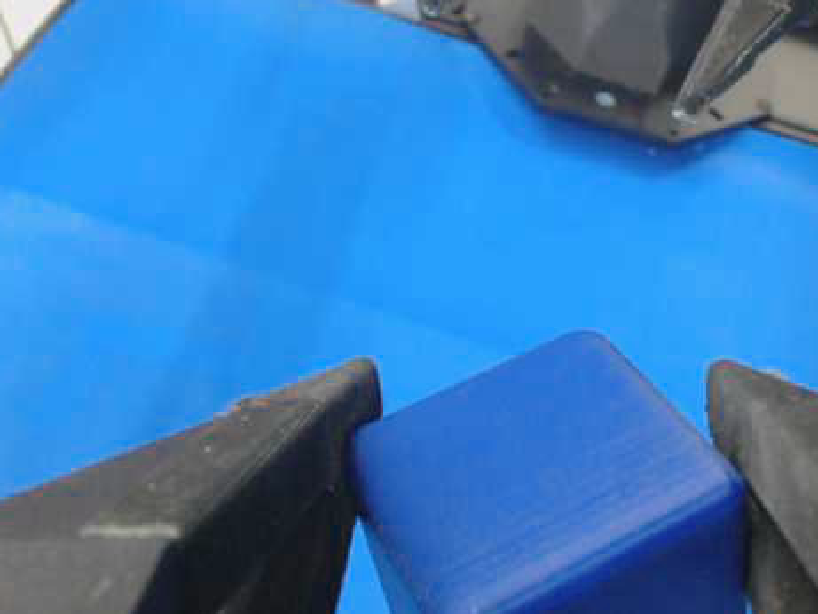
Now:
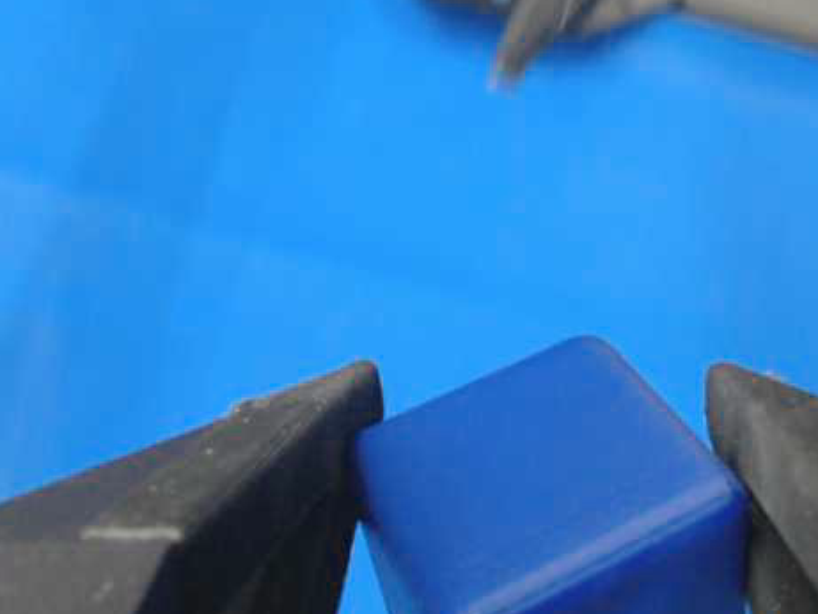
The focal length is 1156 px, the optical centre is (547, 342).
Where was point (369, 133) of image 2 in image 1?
[486, 223]
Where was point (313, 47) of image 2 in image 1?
[436, 147]
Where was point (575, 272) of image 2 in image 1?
[671, 351]
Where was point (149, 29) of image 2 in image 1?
[294, 127]
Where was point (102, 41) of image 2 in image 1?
[253, 135]
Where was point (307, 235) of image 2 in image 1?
[430, 307]
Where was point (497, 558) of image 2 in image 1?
moved
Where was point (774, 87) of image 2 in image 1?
out of view
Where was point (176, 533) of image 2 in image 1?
on the gripper
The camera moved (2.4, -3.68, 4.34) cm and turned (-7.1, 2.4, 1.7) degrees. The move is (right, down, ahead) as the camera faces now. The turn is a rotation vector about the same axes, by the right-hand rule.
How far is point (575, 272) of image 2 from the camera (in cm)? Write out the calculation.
In image 1: (671, 351)
Lens distortion: small
With the camera's turn undone = (671, 351) rotated by (7.1, -2.4, -1.7) degrees = (621, 204)
Disparity in y = 204 - 272 = -68 px
Pixels from centre = 204 - 342 = -138 px
Depth = (focal length * move down - pixels from centre * move ahead) / disparity = (1156 * (-3.68) - (-138) * 4.34) / (-68) = (-4254.08 - (-598.92)) / (-68) = -3655.16 / (-68) = 53.8 cm
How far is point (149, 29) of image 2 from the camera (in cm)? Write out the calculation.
In image 1: (294, 127)
Lens distortion: small
With the camera's turn undone = (294, 127) rotated by (7.1, -2.4, -1.7) degrees = (225, -20)
Disparity in x = 225 - 149 = 76 px
Pixels from centre = 225 - 547 = -322 px
Depth = (focal length * move right - pixels from centre * move ahead) / disparity = (1156 * 2.4 - (-322) * 4.34) / 76 = (2774.4 - (-1397.48)) / 76 = 4171.88 / 76 = 54.9 cm
